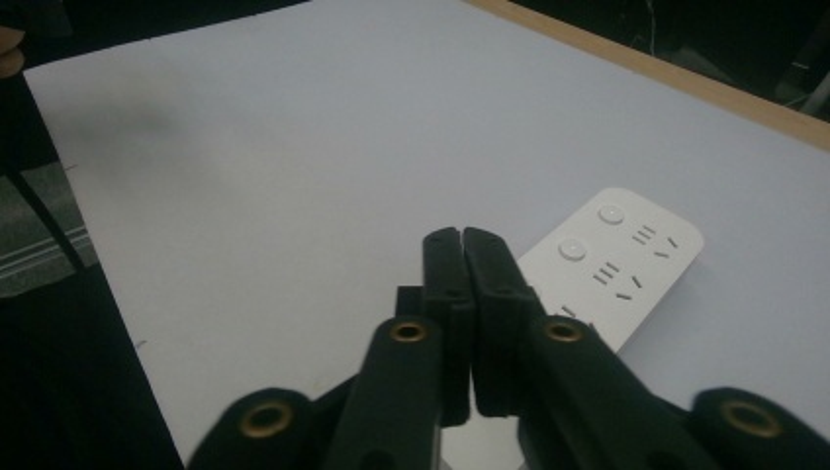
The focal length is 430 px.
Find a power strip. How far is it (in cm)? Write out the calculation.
Pixel: (609, 261)
Edges: (563, 221), (658, 300)
Span in pixels = √((658 − 563)² + (300 − 221)²) = 124 px
Actual span ≈ 6.5 cm
Depth = focal length × actual span / span in pixels = 430 × 6.5 / 124 = 22.5 cm
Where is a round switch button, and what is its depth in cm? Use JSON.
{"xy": [572, 249], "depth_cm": 23.5}
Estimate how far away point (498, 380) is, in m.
0.075
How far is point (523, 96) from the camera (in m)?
0.412
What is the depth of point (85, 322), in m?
0.332
